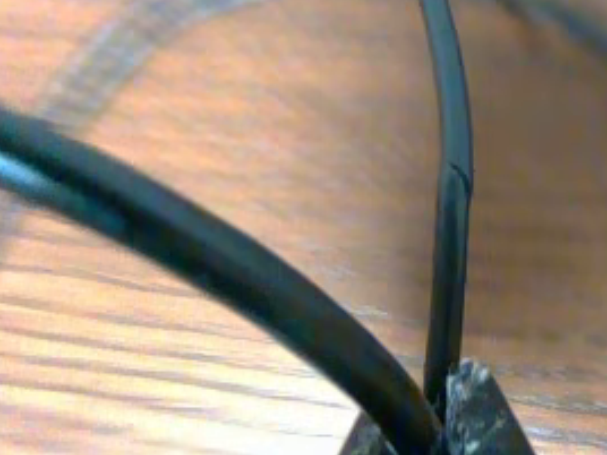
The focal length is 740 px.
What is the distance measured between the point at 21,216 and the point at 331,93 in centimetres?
7.5

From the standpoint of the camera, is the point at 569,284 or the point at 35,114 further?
the point at 35,114

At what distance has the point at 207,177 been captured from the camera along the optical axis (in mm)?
162

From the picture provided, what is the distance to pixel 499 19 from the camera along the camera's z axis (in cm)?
14.7

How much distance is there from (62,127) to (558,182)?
0.109 meters

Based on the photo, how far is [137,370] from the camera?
0.164 m

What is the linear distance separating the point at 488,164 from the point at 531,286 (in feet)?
0.085

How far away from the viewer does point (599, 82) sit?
0.141 meters

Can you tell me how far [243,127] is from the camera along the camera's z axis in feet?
0.529

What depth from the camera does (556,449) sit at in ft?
0.454

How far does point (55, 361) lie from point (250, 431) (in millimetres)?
46

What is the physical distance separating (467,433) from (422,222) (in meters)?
0.078

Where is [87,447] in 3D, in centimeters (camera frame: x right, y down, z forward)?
(-4.4, 4.6, 16.5)

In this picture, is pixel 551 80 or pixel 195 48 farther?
pixel 195 48

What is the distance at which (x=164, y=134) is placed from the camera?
166 millimetres

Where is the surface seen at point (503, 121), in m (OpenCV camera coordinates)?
(0.041, -0.022, 0.145)

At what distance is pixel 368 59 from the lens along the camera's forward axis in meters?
0.155

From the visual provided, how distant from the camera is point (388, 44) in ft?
0.504

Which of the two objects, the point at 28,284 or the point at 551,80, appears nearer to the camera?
the point at 551,80

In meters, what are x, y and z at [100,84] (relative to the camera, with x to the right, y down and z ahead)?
(-0.044, -0.032, 0.171)

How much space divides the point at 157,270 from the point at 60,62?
0.054 meters
